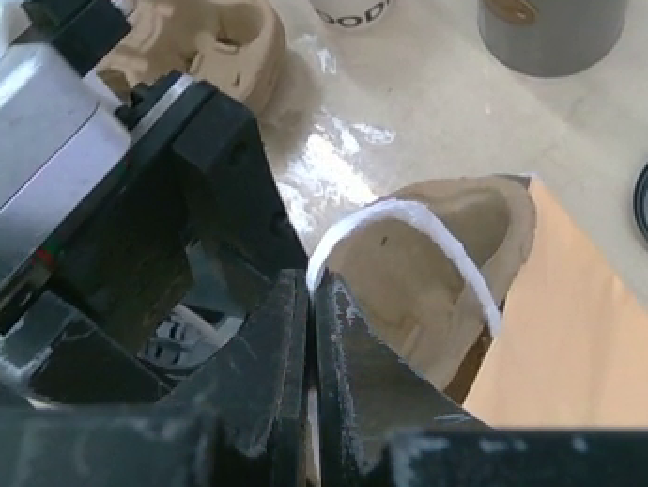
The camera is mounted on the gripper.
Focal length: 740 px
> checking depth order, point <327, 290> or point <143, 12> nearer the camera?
point <327, 290>
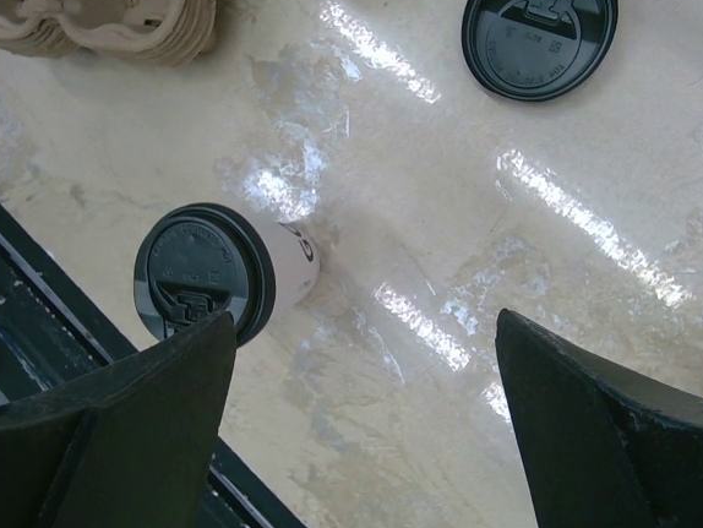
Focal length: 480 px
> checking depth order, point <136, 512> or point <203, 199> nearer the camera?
point <136, 512>
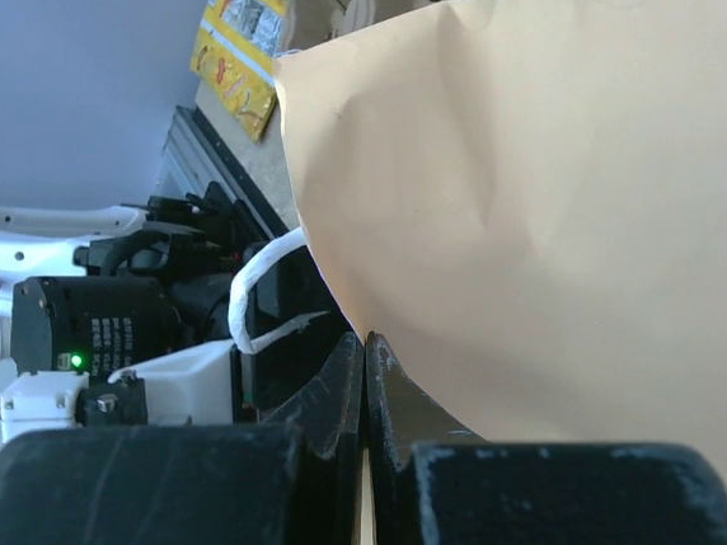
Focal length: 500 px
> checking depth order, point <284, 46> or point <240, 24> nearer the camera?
point <284, 46>
